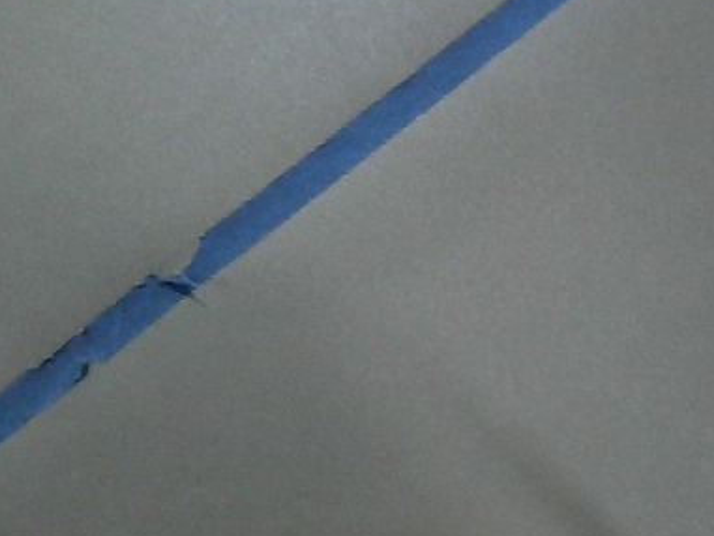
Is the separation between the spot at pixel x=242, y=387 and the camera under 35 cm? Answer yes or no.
yes
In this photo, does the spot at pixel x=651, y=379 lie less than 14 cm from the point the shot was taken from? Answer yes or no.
no
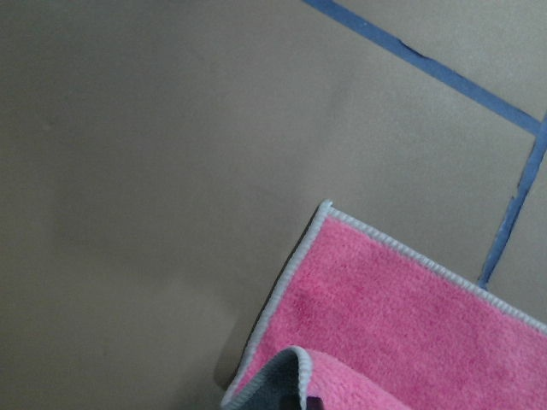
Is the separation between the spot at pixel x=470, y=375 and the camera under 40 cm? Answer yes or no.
yes
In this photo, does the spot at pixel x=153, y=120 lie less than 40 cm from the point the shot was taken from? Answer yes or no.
yes
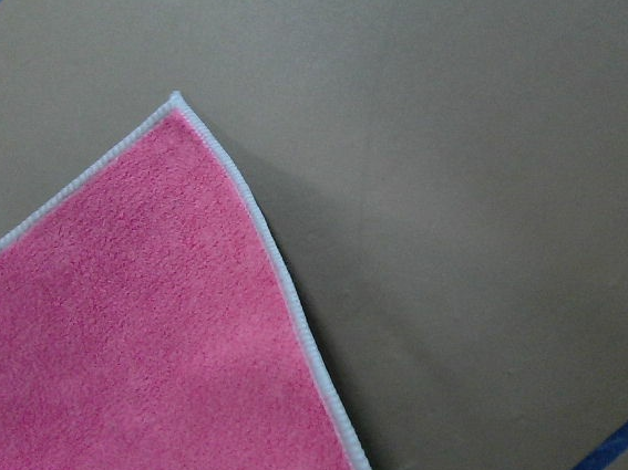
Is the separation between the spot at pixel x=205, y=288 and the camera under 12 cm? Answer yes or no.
no
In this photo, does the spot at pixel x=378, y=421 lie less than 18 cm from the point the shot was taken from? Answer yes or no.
no
